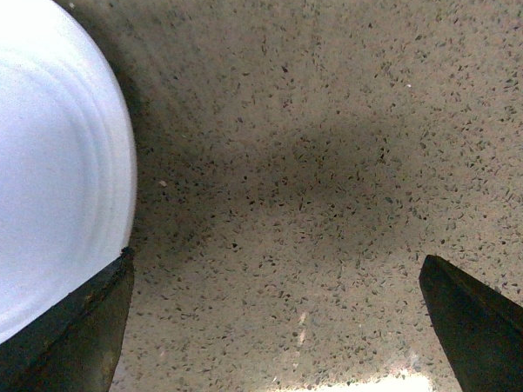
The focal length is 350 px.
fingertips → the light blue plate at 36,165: 0.140 meters.
